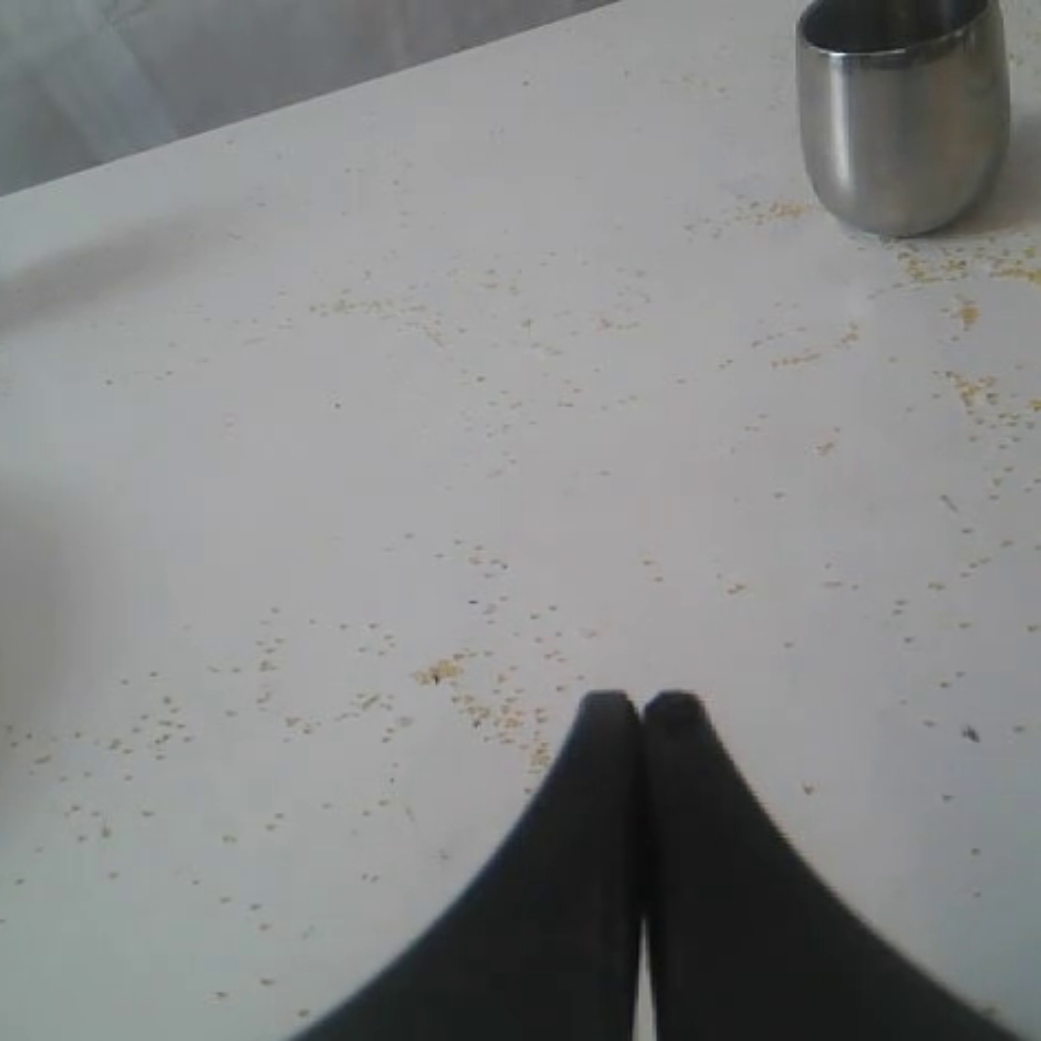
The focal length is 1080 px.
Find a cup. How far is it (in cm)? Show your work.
Pixel: (905, 87)
Edge pixels: (801, 118), (1008, 118)
Span in pixels = 1008 - 801 = 207 px
Actual span ≈ 7.1 cm
Depth = focal length × actual span / span in pixels = 1080 × 7.1 / 207 = 37.0 cm
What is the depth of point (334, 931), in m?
0.256
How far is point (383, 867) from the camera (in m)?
0.265
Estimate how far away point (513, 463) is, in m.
0.370
